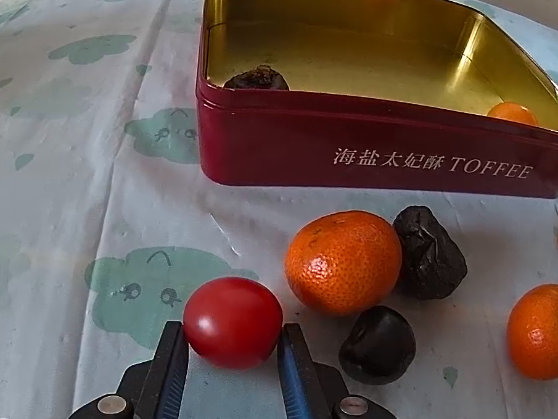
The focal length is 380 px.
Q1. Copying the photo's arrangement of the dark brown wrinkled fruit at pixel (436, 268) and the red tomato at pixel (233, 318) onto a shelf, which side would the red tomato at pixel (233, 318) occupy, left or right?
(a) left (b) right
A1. a

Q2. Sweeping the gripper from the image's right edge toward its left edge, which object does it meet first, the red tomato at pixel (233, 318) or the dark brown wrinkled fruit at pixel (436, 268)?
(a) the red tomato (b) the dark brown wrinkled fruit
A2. b

